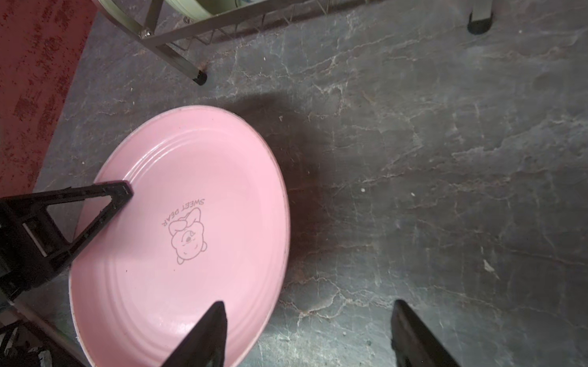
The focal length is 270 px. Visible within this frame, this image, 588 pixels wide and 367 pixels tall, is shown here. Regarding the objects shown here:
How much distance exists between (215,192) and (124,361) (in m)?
0.137

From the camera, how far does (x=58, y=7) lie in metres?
0.584

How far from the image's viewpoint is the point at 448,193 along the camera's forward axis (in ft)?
0.620

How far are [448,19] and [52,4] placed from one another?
78.4 cm

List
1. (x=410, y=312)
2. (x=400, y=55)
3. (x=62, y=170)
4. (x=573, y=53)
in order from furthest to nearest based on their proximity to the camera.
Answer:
(x=62, y=170), (x=400, y=55), (x=573, y=53), (x=410, y=312)

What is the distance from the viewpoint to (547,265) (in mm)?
157

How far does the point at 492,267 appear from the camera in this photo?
0.170 m

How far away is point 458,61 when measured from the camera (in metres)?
0.201

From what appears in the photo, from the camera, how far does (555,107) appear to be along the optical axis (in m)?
0.167

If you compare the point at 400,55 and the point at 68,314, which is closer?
the point at 400,55

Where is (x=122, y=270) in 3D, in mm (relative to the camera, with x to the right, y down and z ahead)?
(-155, 73, 253)

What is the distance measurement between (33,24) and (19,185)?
0.312m

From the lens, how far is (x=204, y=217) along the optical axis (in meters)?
0.248

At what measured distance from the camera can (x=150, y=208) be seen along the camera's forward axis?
261mm

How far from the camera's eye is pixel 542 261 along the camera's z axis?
0.158m

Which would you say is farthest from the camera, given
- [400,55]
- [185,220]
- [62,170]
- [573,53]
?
[62,170]

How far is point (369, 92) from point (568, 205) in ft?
0.505

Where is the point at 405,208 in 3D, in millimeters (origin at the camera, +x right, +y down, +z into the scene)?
(86, 17, 201)

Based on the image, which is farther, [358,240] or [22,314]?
[22,314]

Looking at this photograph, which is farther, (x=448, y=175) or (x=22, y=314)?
(x=22, y=314)

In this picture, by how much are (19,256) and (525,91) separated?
380 millimetres

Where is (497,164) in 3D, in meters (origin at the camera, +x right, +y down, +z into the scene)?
(0.141, -0.013, 0.177)

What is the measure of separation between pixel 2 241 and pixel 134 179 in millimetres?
92
